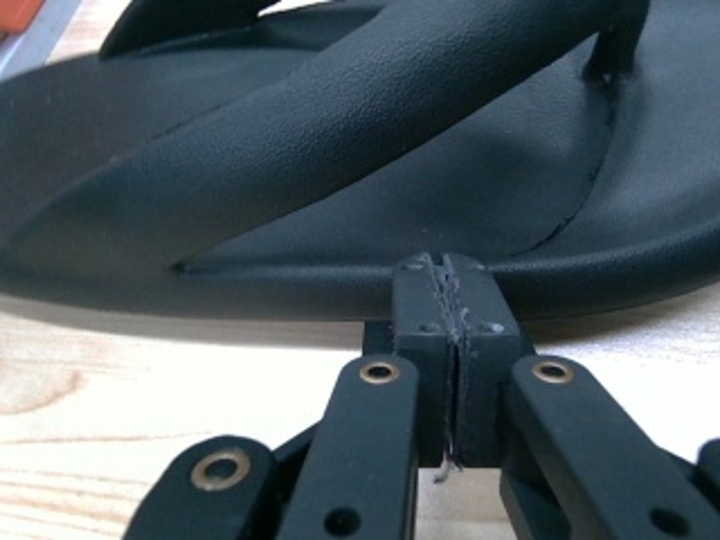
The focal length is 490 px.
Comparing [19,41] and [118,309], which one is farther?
[19,41]

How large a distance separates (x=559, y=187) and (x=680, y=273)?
0.031 meters

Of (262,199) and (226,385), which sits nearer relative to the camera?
(262,199)

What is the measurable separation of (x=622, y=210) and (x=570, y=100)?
42 mm

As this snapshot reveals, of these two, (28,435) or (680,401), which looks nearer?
(680,401)

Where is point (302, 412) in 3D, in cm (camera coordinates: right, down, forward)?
(-1.5, 3.7, 12.7)

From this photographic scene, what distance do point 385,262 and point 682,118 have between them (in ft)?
0.244

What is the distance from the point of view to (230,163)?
0.255 feet

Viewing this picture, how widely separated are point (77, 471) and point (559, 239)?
0.138m

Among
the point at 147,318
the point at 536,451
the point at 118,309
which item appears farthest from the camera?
the point at 147,318

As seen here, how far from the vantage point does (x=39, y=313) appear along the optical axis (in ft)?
0.548

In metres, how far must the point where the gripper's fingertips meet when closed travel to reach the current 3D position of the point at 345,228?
0.027

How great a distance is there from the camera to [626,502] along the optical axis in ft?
0.153

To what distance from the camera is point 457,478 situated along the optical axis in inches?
4.30

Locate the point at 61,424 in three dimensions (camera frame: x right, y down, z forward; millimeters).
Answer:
(-85, 44, 146)

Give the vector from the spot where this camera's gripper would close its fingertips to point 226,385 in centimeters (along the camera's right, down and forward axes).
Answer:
(-5.4, 2.5, 2.6)

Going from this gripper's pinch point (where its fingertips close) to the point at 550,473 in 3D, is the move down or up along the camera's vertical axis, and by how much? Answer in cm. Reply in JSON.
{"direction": "down", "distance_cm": 1.8}

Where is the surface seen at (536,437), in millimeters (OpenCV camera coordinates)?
(23, 22, 61)

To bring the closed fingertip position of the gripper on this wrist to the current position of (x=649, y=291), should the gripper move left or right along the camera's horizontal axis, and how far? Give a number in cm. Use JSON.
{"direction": "right", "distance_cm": 3.6}

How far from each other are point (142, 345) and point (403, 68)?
0.393ft

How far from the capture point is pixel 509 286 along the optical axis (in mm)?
92

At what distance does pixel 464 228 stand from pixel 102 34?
8.58 inches

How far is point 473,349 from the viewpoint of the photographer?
74mm

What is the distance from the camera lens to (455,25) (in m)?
0.065

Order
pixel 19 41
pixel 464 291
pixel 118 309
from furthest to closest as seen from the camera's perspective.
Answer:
pixel 19 41, pixel 118 309, pixel 464 291

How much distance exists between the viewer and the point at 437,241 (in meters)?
0.107

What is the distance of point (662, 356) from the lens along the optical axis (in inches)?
4.29
